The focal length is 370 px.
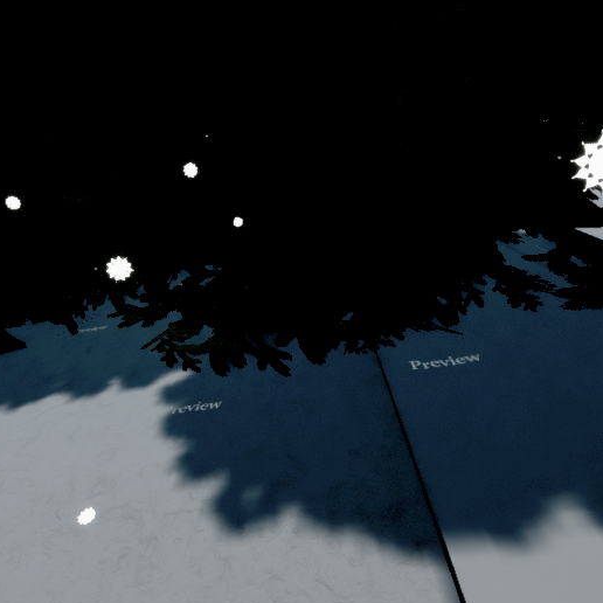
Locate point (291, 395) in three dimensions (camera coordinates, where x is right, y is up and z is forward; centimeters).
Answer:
(-11, -96, 373)

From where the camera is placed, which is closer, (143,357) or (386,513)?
(386,513)

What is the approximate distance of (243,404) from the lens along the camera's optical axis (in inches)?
147

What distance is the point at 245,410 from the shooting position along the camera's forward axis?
362 centimetres

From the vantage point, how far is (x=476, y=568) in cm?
194

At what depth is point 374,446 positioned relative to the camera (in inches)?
116

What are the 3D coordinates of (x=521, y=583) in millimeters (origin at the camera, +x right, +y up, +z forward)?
(1080, -1397, 1846)

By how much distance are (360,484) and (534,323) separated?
260cm

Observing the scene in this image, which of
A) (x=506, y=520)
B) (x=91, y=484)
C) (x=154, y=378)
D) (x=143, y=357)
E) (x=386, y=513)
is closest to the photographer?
(x=506, y=520)

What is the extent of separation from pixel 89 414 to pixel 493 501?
3.89 meters

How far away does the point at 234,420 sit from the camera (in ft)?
11.6

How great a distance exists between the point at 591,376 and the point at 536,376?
390mm

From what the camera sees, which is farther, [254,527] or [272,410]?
[272,410]

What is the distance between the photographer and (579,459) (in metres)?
2.42

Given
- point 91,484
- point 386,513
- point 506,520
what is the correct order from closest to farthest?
point 506,520 → point 386,513 → point 91,484

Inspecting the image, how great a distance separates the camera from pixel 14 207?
13.7 feet

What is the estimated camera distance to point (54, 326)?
22.2ft

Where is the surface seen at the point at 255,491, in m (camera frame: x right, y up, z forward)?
(-0.35, -1.43, 2.75)

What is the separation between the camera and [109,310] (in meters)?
7.06

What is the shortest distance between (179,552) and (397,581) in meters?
1.39

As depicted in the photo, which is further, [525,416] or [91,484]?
[91,484]

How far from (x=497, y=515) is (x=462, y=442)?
22.4 inches

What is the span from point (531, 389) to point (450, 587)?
169 centimetres
